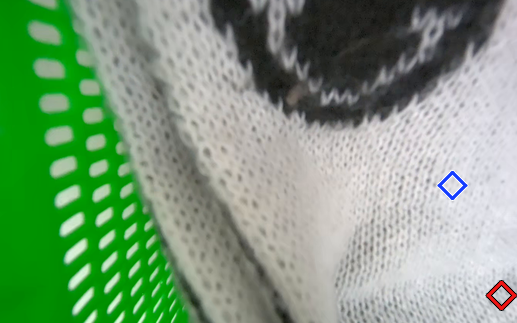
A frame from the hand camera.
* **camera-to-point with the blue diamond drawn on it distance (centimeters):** 6.6
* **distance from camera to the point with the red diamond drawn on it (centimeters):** 7.9
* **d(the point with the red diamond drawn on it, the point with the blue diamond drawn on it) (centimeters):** 4.7
